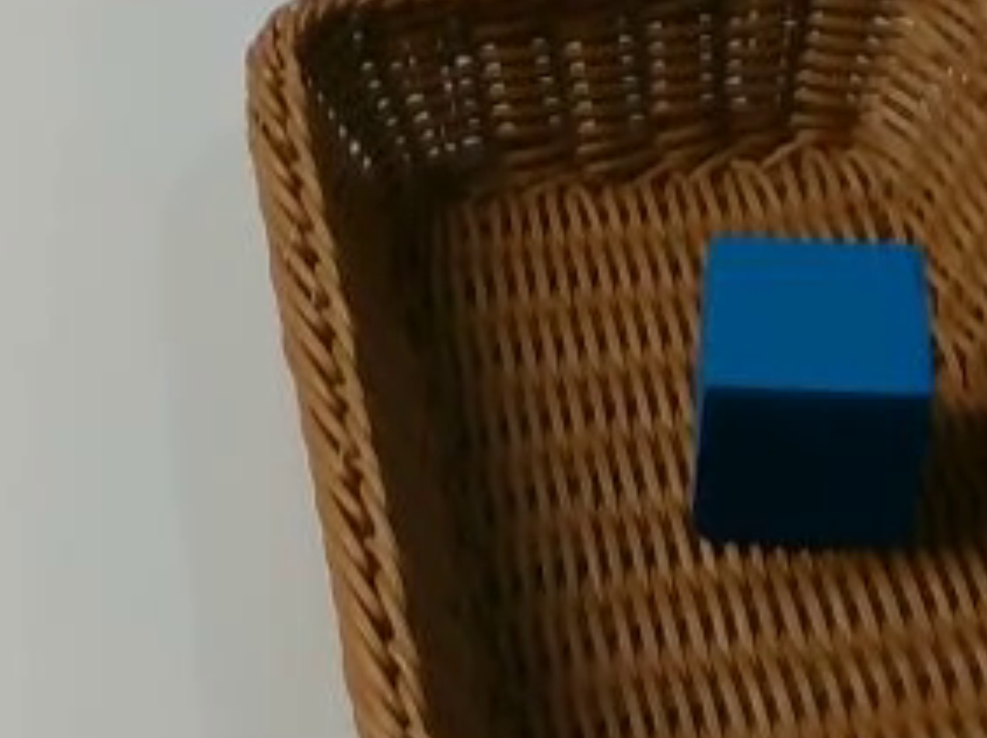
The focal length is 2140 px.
What's the actual width across the blue cube? (in centimeters) Round it.
=> About 5 centimetres, judging by the image.
The blue cube — how long is it? (in centimeters) Round it.
=> About 7 centimetres, I think.
